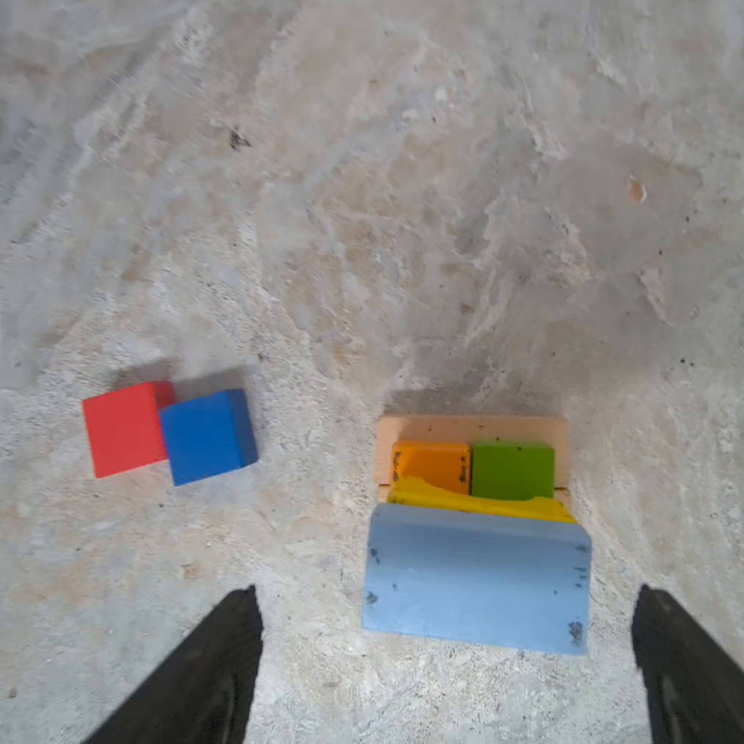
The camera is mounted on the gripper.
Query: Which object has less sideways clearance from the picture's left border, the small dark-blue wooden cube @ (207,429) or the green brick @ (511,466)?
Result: the small dark-blue wooden cube
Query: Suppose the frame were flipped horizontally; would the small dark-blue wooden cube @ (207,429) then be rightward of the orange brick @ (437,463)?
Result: yes
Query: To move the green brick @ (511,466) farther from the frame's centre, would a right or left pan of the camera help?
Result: left
